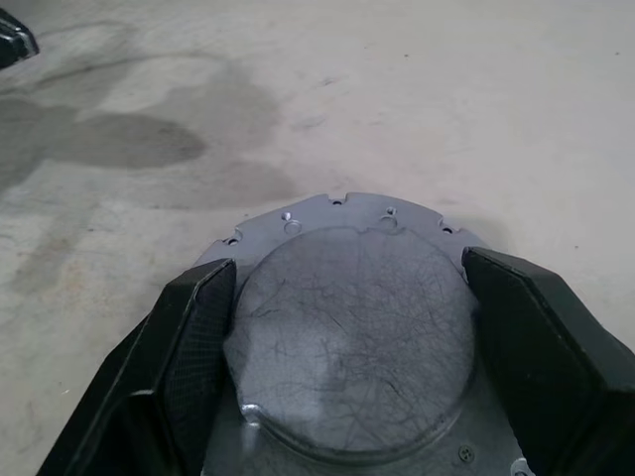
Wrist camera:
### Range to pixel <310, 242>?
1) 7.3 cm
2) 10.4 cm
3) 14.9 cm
2)

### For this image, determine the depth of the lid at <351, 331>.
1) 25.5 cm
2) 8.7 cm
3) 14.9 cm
2)

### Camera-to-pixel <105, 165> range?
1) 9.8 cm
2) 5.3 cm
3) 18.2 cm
3)

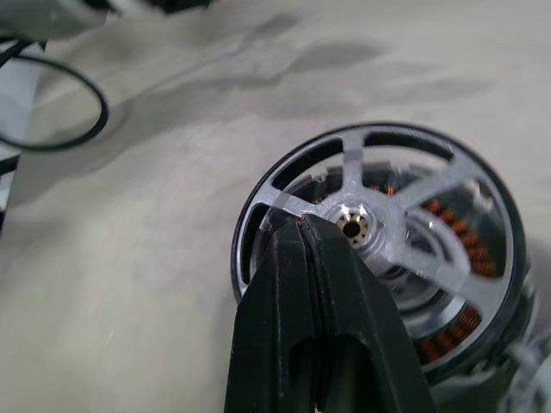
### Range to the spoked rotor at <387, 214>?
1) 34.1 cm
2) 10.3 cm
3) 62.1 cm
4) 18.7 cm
2)

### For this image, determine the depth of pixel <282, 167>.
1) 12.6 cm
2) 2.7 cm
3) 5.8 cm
1)

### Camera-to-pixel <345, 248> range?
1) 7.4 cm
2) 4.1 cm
1)

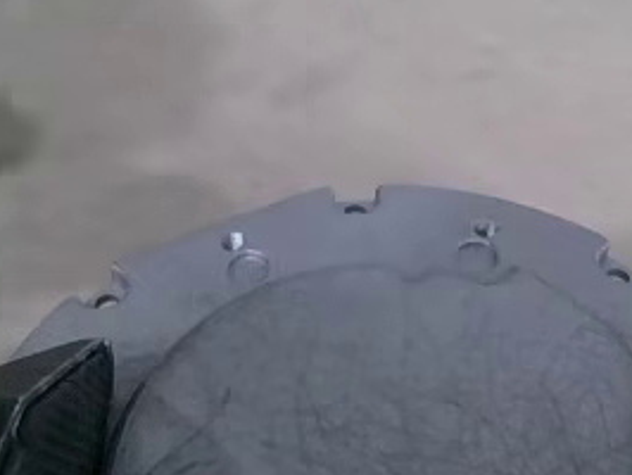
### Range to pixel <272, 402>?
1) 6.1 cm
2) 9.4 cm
2)

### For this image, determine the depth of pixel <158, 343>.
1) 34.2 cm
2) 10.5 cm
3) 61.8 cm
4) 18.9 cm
2)

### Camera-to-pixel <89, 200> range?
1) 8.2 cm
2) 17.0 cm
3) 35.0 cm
2)

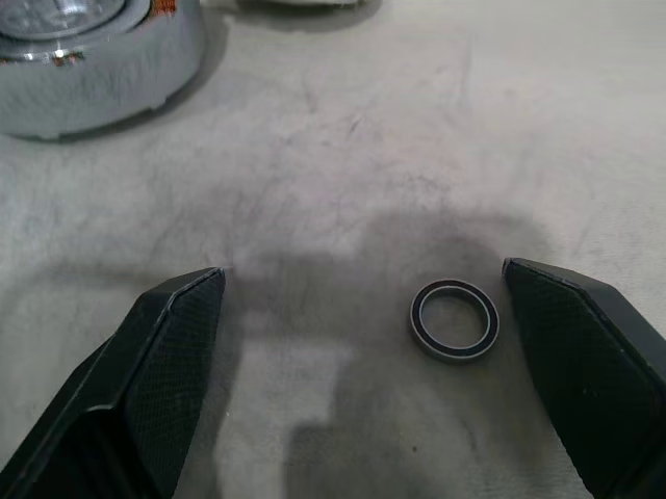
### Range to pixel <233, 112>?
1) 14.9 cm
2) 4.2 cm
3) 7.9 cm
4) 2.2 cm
1)

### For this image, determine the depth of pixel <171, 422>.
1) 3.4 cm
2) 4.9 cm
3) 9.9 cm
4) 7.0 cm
4)

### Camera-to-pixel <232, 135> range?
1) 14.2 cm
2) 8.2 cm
1)

